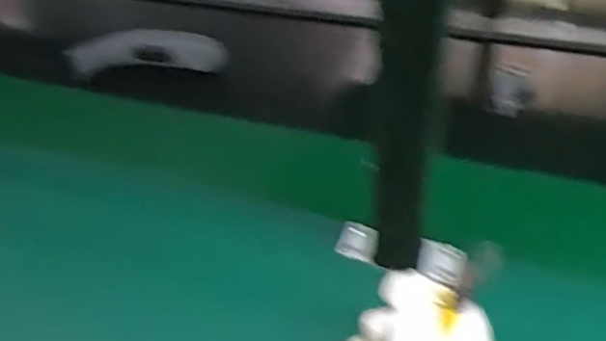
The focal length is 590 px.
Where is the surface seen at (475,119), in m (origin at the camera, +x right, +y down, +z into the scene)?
(0.468, -0.138, 1.590)

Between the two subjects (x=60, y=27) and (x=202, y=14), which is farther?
(x=60, y=27)

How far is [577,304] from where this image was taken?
605 mm

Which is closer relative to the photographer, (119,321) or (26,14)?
(119,321)

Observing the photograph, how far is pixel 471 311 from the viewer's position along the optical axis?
0.384 metres

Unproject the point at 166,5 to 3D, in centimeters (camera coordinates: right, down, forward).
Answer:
(-23.9, -28.9, 102.3)

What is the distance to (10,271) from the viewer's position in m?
0.659

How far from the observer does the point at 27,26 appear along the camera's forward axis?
119.4 cm

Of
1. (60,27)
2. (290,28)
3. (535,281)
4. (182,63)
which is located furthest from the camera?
(60,27)

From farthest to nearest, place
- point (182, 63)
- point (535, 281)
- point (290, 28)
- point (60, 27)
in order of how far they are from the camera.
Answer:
point (60, 27) → point (290, 28) → point (182, 63) → point (535, 281)

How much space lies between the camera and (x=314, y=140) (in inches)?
28.30

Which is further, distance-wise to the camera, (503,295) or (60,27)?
(60,27)

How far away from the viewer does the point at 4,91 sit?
0.777m

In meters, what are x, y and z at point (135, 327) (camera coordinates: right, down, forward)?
(-0.185, 0.174, 0.648)

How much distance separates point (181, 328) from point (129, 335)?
0.057 m

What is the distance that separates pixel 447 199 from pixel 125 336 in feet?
1.234

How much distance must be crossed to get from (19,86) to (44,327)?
1.103 feet

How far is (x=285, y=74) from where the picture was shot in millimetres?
1004

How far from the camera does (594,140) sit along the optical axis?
1586 millimetres

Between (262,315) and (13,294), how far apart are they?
280 millimetres

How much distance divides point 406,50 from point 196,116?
0.353m

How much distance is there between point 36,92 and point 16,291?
0.882ft

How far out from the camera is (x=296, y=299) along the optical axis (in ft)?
2.078
